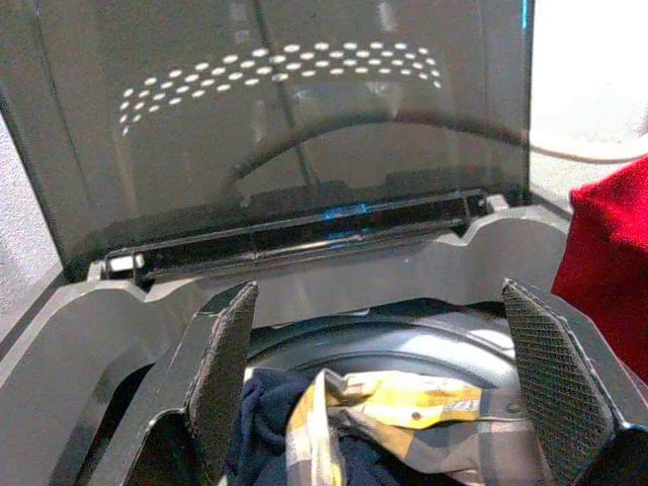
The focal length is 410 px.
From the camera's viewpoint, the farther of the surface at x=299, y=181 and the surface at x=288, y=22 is the surface at x=299, y=181.
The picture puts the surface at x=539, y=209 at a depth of 14.1 in.
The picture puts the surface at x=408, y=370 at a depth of 17.1 in.
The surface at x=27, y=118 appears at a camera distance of 12.1 in.
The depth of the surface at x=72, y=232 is 13.7 in.
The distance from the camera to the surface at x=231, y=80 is 12.5 in.
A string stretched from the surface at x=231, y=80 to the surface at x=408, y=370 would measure 12.9 in.
